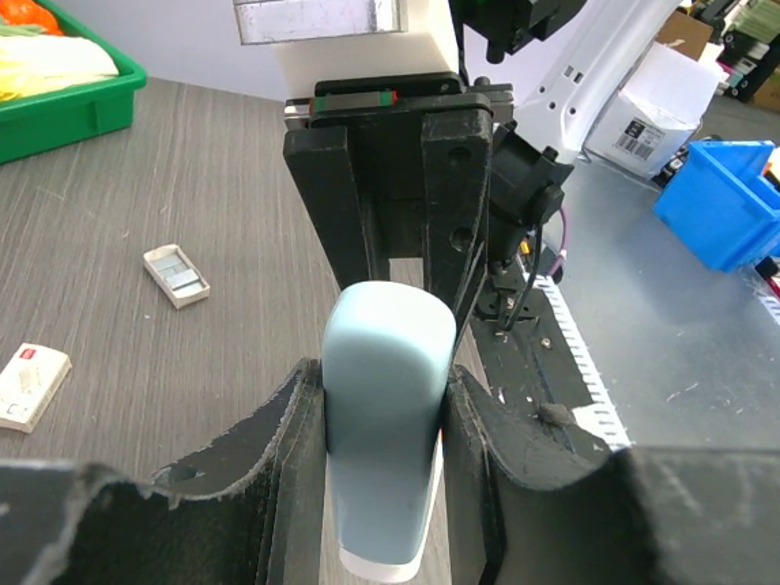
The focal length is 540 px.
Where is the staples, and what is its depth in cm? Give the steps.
Position in the image: (22, 387)
Endpoints: (1, 373), (48, 404)
Size in pixels = √((48 − 1)² + (404 − 373)²) = 56 px
Physical size ≈ 3.5 cm
Depth = focal length × physical size ÷ size in pixels = 540 × 3.5 ÷ 56 = 33.8 cm
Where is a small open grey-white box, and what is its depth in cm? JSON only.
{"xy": [176, 275], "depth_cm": 44.6}
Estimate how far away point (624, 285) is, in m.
0.651
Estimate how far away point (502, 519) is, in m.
0.065
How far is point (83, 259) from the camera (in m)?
0.442
